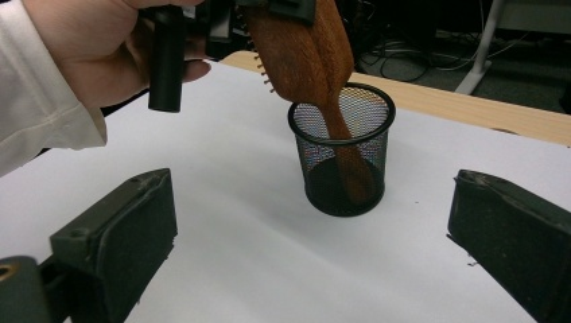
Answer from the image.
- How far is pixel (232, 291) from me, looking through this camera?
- 0.251 m
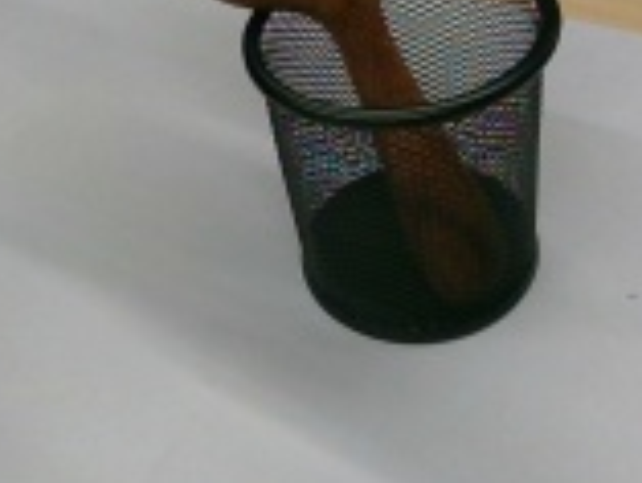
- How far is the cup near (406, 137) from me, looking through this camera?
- 0.231 m
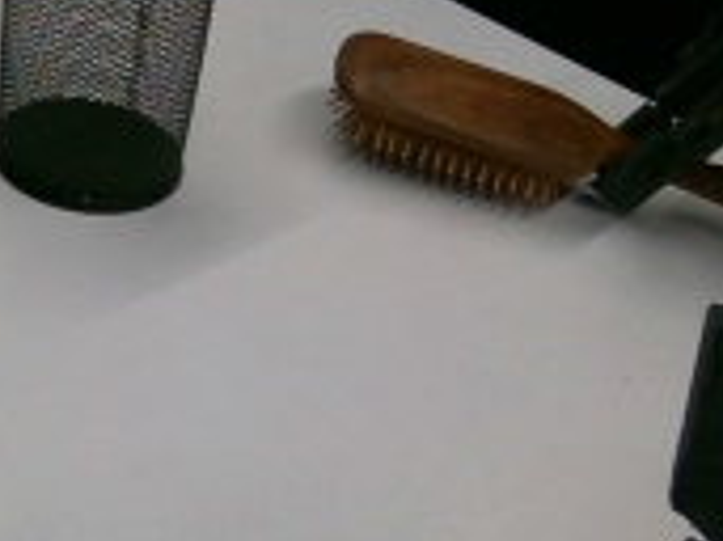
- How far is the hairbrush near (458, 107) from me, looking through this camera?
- 0.439 m
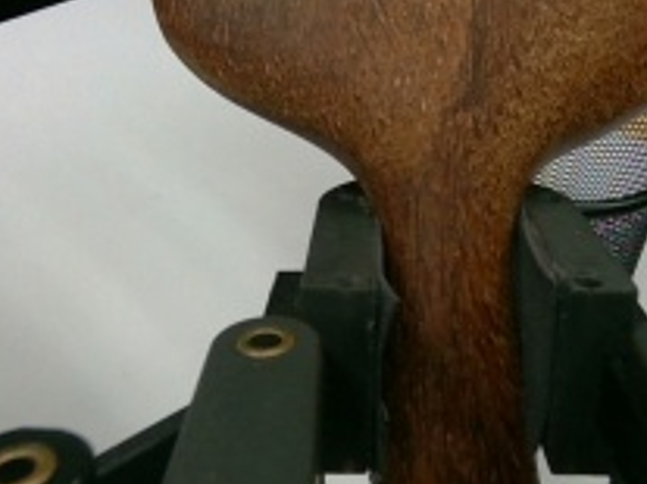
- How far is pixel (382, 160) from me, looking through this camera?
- 0.090 m
